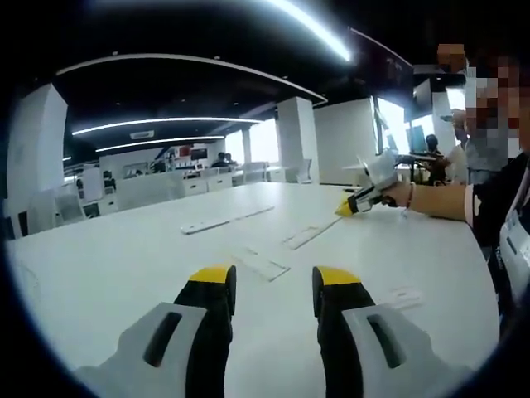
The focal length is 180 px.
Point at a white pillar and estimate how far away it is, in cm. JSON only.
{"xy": [296, 134], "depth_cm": 388.8}
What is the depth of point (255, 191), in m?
0.944
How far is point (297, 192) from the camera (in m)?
0.803
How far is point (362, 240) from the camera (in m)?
0.288
